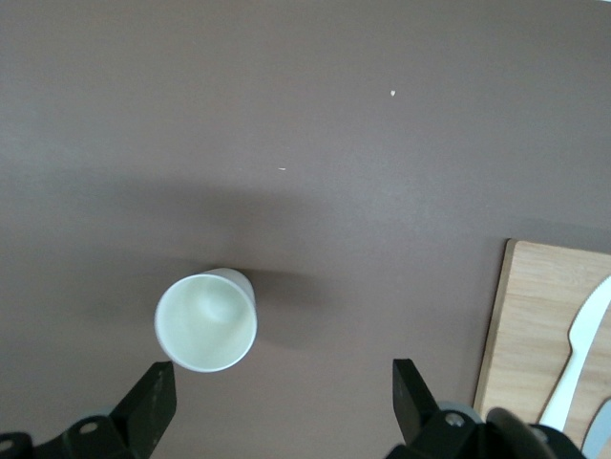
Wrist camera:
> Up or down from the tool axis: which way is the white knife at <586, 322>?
Go down.
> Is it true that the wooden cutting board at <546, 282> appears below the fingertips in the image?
No.
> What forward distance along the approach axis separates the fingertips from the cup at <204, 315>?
Around 184 millimeters forward.
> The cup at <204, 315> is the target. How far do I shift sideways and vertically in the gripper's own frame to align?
It's 85 millimeters left and 41 millimeters down in the gripper's frame.
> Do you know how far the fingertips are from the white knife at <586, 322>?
329 millimeters in a straight line.
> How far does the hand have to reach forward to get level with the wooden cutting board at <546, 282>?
178 millimeters from the fingertips.
